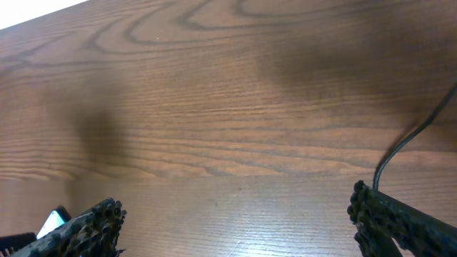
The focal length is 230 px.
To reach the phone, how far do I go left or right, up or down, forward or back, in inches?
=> Left: 10.8 inches, then down: 8.6 inches, then forward: 8.1 inches
